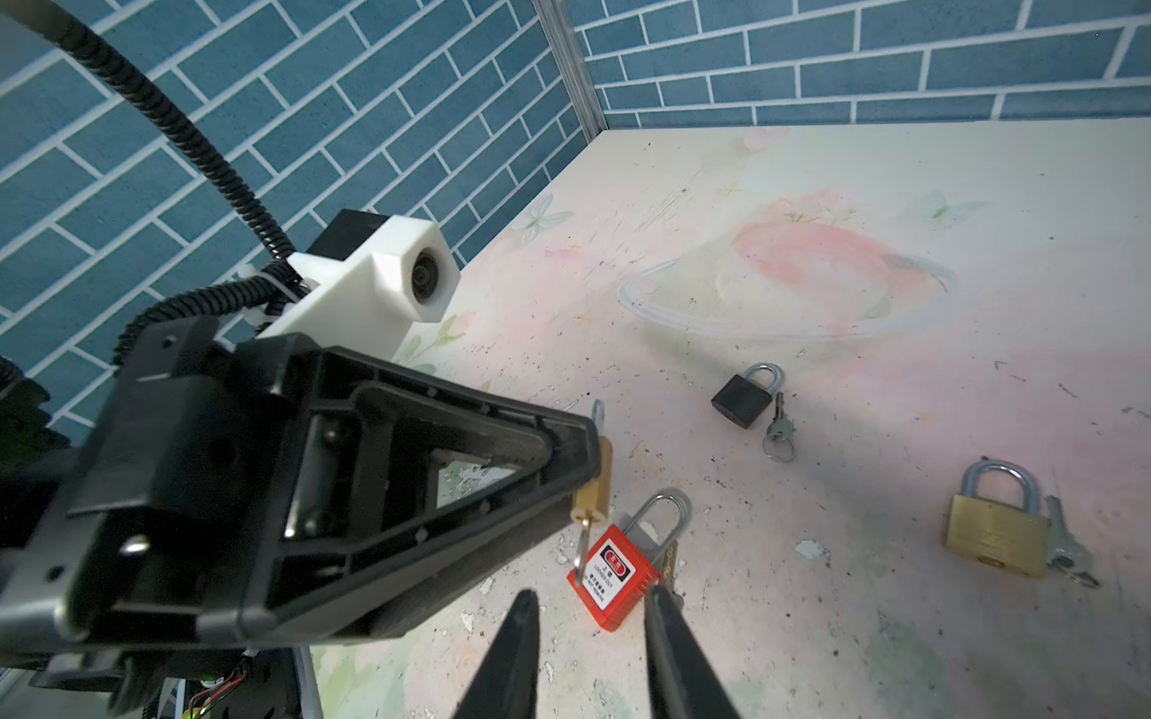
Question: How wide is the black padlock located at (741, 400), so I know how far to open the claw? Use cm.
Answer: 3.1 cm.

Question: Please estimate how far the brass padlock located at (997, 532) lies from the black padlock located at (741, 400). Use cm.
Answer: 14.3 cm.

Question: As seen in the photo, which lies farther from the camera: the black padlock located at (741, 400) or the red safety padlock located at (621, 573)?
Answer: The black padlock.

